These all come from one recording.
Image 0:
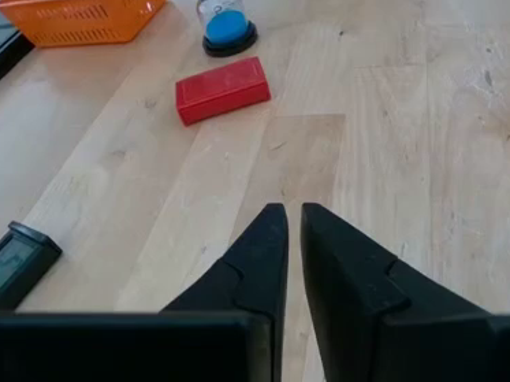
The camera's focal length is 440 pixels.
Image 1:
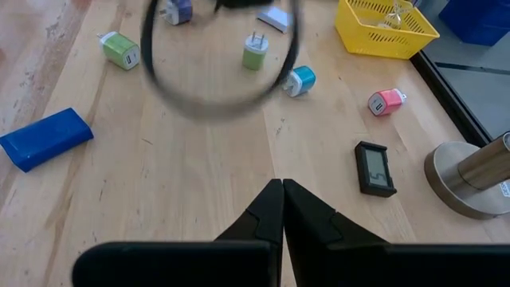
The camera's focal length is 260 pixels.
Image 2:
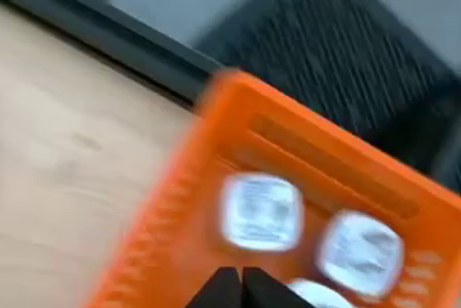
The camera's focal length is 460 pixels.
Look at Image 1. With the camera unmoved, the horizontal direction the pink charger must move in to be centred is left.
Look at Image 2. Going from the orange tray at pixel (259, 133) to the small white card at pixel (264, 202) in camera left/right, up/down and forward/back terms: 0.1 cm to the right, 2.9 cm down and 0.7 cm back.
